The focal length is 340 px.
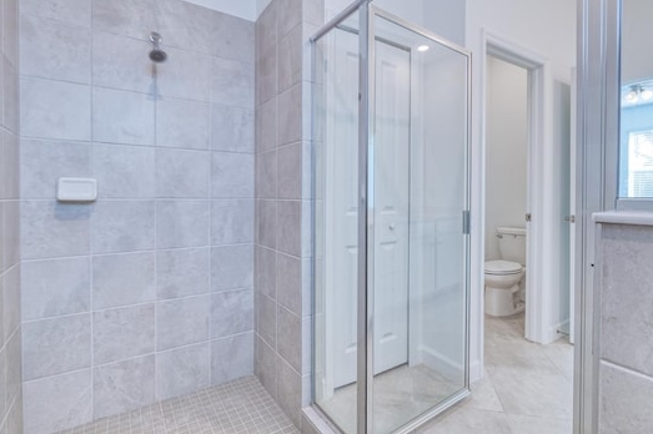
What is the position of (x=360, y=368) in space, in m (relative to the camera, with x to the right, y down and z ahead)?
(0.13, 0.59, 1.35)

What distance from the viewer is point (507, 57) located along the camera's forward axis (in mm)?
2028

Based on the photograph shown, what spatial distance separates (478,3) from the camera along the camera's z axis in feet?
5.88

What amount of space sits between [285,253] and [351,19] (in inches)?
42.5

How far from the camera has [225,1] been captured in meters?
1.80

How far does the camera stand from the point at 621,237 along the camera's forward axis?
56cm

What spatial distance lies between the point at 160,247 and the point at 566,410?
2120 mm

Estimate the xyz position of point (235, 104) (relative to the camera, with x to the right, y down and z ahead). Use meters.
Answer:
(-0.51, -0.63, 1.86)

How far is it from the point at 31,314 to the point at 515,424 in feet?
7.10

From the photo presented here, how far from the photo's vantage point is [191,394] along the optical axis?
1.81 meters

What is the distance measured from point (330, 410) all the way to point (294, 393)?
0.19 meters

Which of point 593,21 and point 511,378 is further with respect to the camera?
point 511,378

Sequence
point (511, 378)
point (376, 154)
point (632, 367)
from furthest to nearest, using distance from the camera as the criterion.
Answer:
point (511, 378) → point (376, 154) → point (632, 367)

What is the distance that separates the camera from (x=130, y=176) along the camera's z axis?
5.35 ft

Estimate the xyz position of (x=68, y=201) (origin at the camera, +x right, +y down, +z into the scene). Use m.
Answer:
(-1.13, -0.07, 1.51)

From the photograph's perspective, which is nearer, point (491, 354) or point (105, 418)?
point (105, 418)

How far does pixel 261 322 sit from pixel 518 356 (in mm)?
1625

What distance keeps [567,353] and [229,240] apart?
7.35 ft

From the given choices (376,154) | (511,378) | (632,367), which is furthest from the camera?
(511,378)

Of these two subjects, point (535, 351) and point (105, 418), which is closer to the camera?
point (105, 418)

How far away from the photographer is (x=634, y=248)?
54 cm

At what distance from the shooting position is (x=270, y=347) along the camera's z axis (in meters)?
1.80

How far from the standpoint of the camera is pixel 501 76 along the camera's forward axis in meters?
3.29
